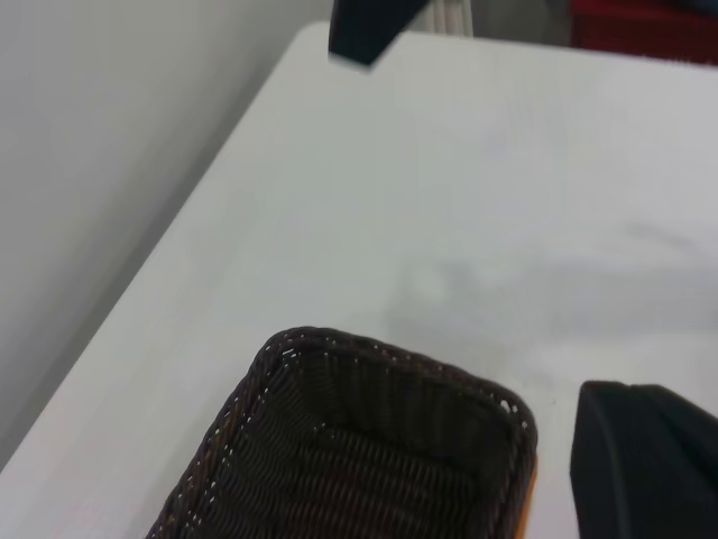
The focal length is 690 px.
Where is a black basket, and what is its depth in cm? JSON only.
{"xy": [370, 449], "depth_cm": 57.4}
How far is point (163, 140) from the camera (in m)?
0.88
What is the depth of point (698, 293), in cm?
64.4
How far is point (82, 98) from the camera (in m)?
0.74
